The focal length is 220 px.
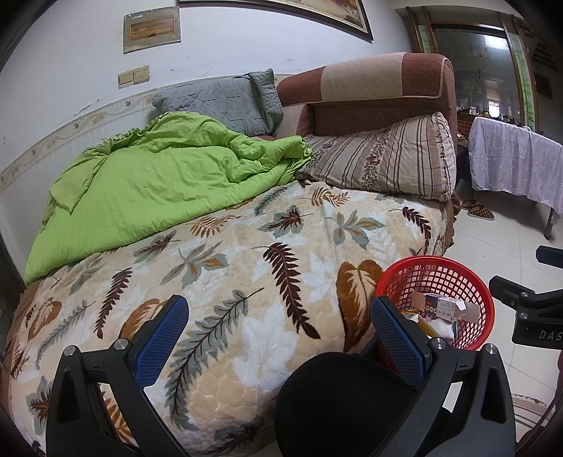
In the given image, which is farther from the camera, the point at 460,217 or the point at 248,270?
the point at 460,217

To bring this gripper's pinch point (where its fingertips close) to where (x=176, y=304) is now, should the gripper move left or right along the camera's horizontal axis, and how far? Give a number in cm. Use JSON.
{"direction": "left", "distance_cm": 5.2}

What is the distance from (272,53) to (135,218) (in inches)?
50.54

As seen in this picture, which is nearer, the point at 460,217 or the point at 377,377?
the point at 377,377

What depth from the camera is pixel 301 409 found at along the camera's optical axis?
0.454ft

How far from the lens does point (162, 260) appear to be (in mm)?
463

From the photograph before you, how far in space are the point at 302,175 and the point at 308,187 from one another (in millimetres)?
109

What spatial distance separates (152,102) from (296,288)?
103.1cm

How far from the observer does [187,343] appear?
252mm

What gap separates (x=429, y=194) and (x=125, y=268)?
0.85 m

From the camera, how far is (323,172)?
2.534ft

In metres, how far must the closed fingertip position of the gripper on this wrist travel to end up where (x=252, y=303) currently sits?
0.20

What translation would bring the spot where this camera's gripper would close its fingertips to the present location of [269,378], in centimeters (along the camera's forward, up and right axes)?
(9.3, -14.3, -1.3)

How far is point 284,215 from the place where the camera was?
1.965ft

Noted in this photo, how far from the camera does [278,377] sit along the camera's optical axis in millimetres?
226

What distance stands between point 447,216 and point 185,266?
0.74 m

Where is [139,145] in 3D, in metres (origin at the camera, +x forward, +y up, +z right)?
(0.783, 0.411, -0.653)

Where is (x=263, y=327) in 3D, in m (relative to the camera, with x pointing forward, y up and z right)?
(0.277, -0.127, -0.024)

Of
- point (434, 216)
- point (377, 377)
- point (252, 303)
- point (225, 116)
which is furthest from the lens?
point (225, 116)

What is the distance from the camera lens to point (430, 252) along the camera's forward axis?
46.6 cm

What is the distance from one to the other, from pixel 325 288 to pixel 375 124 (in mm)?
775

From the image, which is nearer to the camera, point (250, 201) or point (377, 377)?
point (377, 377)

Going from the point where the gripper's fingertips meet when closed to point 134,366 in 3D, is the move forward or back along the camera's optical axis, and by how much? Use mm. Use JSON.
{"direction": "back", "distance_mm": 77}

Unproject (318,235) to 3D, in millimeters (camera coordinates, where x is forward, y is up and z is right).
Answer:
(460, -2, 83)

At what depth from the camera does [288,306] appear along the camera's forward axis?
1.001ft

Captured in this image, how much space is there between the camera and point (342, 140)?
2.800ft

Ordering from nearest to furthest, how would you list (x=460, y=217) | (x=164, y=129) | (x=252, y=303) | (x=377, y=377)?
(x=377, y=377), (x=252, y=303), (x=164, y=129), (x=460, y=217)
